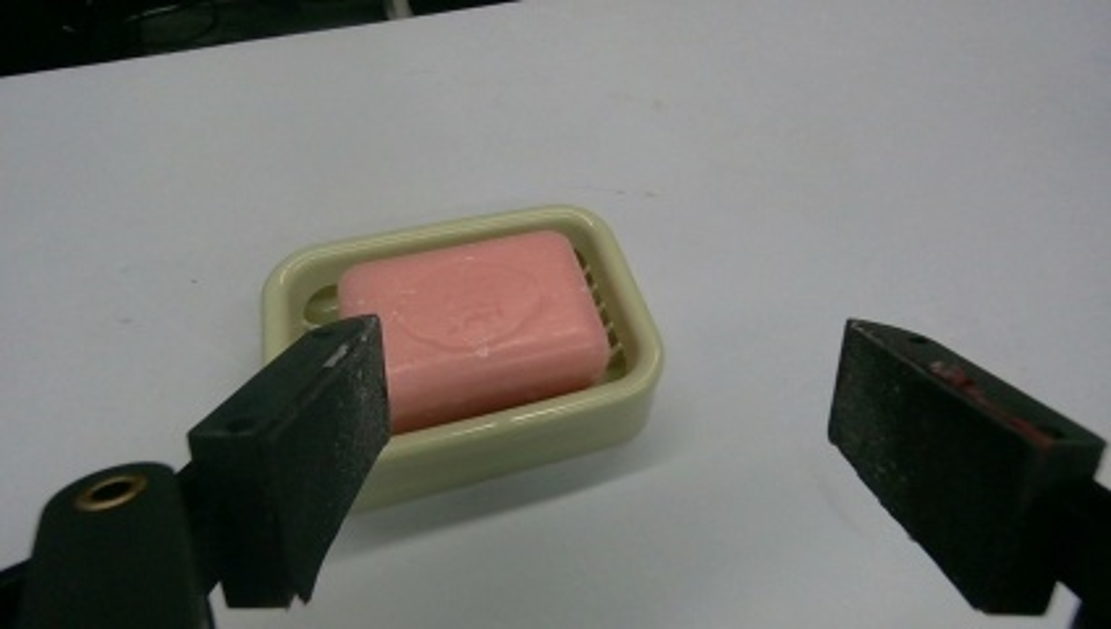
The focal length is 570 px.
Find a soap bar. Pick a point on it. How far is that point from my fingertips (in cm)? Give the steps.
Where the fingertips would meet: pixel (604, 352), depth: about 11.4 cm
Soap bar: pixel (496, 344), depth: about 16.5 cm
Forward = object depth - fingertip depth = 16.5 - 11.4 = 5.1 cm
Right of the fingertips: about -2.7 cm
Down from the fingertips: about 0.1 cm
Total distance = sqrt(forward^2 + right^2 + down^2) = sqrt(5.1^2 + (-2.7)^2 + 0.1^2) = 5.8 cm
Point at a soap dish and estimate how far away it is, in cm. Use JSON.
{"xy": [441, 457], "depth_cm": 16.5}
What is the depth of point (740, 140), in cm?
29.4
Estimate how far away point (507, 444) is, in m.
0.170
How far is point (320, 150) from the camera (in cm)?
27.0
